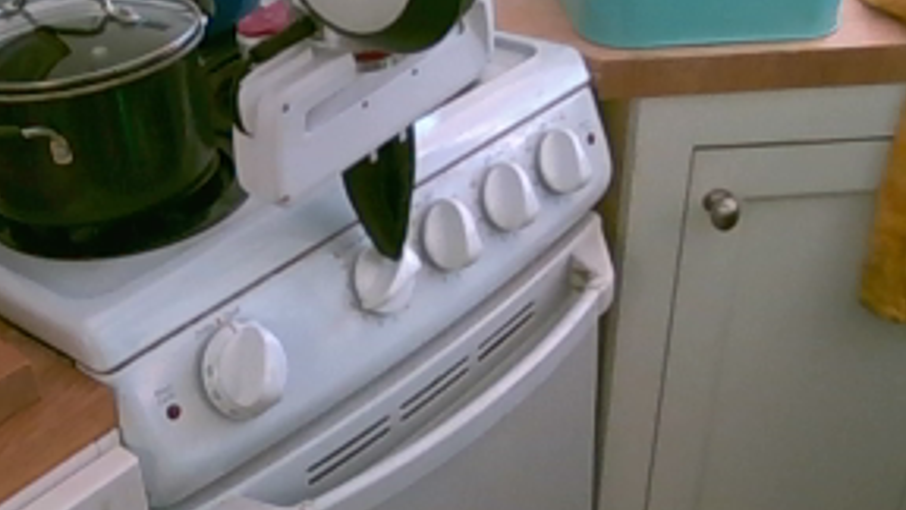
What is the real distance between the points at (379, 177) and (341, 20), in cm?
22.9
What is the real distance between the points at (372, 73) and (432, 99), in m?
0.061
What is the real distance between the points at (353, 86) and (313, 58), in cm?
3.7
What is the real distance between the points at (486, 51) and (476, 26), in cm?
2.2
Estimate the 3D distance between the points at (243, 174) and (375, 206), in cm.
10.9
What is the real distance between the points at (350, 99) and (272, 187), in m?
0.072
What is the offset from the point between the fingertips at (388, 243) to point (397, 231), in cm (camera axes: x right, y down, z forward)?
0.5, -0.7, -1.7
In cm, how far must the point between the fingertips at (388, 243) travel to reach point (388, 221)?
3.1
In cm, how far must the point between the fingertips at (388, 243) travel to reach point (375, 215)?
3.8
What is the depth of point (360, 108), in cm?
73.6
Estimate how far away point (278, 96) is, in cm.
68.4
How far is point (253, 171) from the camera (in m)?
0.716
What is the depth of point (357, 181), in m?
0.793
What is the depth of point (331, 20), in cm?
56.8
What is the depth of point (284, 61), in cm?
69.6
